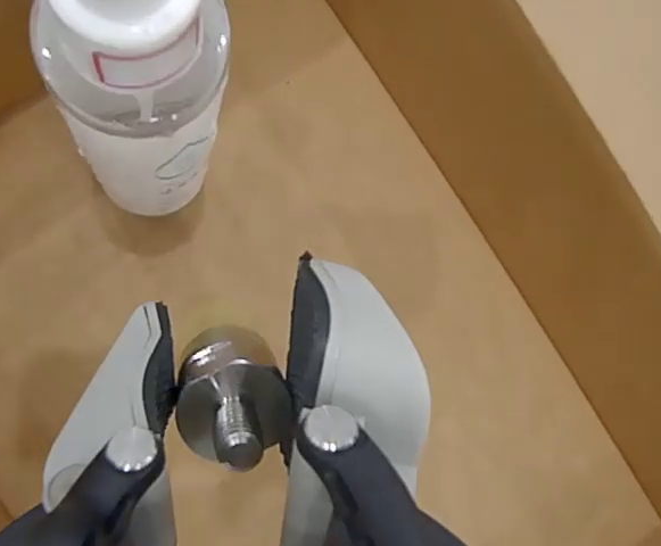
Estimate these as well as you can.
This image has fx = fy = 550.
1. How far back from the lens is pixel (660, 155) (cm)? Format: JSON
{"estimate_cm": 17}
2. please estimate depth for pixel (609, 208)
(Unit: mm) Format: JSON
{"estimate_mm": 173}
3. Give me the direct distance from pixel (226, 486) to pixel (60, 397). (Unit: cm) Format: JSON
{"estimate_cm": 7}
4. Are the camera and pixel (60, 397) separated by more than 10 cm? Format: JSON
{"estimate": true}
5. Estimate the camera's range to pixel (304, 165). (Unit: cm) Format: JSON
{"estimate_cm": 21}
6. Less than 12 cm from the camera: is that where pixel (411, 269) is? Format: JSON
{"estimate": false}
